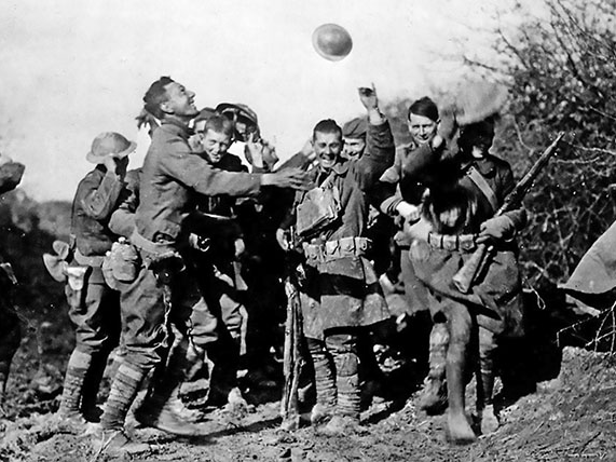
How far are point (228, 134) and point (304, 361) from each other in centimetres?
158

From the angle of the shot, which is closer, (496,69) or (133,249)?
(133,249)

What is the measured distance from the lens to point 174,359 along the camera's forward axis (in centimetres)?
672

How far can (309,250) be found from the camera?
6.63 meters

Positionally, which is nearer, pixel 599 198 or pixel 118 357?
pixel 118 357

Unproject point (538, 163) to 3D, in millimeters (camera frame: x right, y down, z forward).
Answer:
(1425, -416, 6247)

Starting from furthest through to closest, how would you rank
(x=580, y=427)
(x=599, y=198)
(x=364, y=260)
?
1. (x=599, y=198)
2. (x=364, y=260)
3. (x=580, y=427)

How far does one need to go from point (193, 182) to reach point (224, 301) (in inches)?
57.6

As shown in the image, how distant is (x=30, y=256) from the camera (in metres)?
10.7

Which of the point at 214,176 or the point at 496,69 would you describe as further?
the point at 496,69

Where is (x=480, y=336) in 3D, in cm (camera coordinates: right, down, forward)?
(110, 67, 643)

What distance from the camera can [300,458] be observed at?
604 cm

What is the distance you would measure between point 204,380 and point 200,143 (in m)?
1.98

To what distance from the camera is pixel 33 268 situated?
34.2ft

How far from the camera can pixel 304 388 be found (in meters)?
7.25

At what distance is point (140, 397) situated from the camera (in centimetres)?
685

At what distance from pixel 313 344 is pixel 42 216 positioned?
19.1 ft

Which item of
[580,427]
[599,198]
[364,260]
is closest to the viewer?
[580,427]

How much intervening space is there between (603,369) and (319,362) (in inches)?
75.0

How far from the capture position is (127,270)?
20.3 ft

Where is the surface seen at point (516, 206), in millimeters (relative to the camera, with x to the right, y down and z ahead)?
(1322, -154, 6422)

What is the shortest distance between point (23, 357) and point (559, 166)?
521 cm

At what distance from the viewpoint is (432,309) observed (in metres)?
6.56
